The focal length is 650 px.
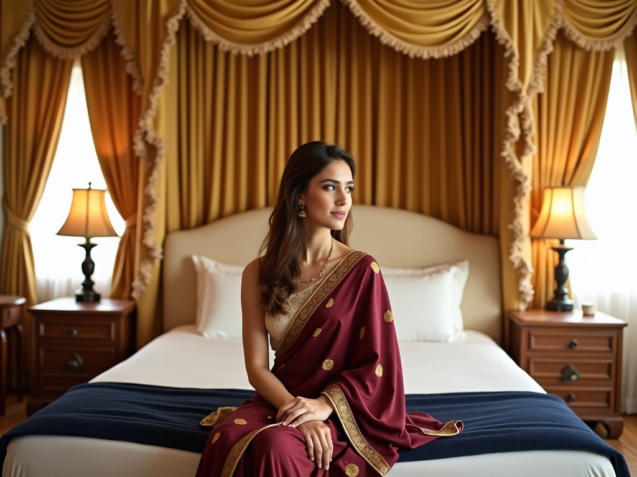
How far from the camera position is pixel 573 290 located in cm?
389

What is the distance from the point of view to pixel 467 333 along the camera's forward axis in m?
3.60

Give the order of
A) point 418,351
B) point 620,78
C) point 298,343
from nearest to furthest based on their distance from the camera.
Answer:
point 298,343 → point 418,351 → point 620,78

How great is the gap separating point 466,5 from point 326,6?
0.76 metres

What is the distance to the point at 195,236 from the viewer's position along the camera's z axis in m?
3.85

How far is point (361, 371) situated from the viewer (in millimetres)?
2008

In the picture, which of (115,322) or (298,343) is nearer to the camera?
(298,343)

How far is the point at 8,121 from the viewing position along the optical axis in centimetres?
408

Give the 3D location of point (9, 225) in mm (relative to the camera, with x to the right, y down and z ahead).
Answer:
(-1957, -85, 4105)

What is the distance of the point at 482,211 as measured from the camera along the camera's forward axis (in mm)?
3951

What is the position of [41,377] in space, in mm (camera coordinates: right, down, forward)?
(-1524, 768, 3564)

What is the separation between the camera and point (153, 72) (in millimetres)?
3668

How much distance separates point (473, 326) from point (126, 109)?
8.07 feet

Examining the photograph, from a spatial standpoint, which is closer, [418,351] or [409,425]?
[409,425]

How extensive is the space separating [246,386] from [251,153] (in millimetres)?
1765

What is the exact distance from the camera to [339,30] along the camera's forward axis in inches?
155

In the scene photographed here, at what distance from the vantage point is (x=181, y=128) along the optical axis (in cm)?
396

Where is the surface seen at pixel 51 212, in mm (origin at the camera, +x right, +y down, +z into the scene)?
(-1714, -166, 4168)

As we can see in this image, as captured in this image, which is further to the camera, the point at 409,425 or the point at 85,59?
the point at 85,59

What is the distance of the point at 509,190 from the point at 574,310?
81cm

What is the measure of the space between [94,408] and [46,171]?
7.33ft

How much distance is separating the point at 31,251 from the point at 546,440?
3.31 m

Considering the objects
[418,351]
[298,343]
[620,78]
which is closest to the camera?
[298,343]
